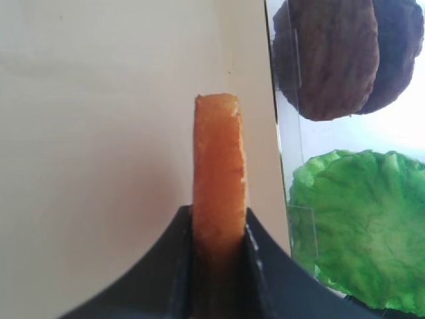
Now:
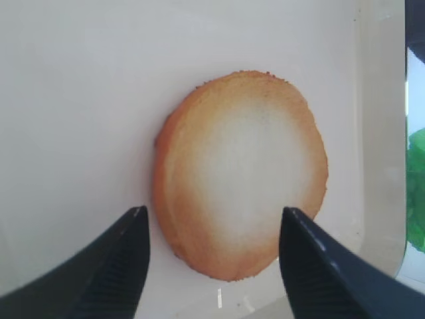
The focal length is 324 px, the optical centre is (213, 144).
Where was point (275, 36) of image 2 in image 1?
[145, 89]
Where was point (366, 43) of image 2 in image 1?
[242, 88]
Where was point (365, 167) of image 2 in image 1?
[252, 202]
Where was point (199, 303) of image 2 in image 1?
out of view
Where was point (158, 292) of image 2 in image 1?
out of view
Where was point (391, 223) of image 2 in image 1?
hidden
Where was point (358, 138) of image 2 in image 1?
hidden
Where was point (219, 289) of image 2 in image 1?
out of view
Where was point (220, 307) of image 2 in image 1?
out of view
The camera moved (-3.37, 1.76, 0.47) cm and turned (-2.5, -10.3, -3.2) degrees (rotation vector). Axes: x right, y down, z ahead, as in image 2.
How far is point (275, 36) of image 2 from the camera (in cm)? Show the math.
In image 1: (145, 89)
Lens distortion: small
With the camera's turn undone = (145, 89) rotated by (2.5, 10.3, 3.2) degrees = (207, 74)
Disparity in x = 207 - 275 = -68 px
Pixels from centre = 207 - 213 = -6 px
Depth = (focal length × move right - pixels from centre × move ahead) / disparity = (324 × (-3.37) - (-6) × 0.47) / (-68) = (-1091.88 - (-2.82)) / (-68) = -1089.06 / (-68) = 16.0 cm
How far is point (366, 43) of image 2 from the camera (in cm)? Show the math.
In image 1: (242, 88)
Lens distortion: small
With the camera's turn undone = (242, 88) rotated by (2.5, 10.3, 3.2) degrees = (307, 75)
Disparity in x = 307 - 366 = -59 px
Pixels from centre = 307 - 213 = 94 px
Depth = (focal length × move right - pixels from centre × move ahead) / disparity = (324 × (-3.37) - 94 × 0.47) / (-59) = (-1091.88 - 44.18) / (-59) = -1136.06 / (-59) = 19.3 cm
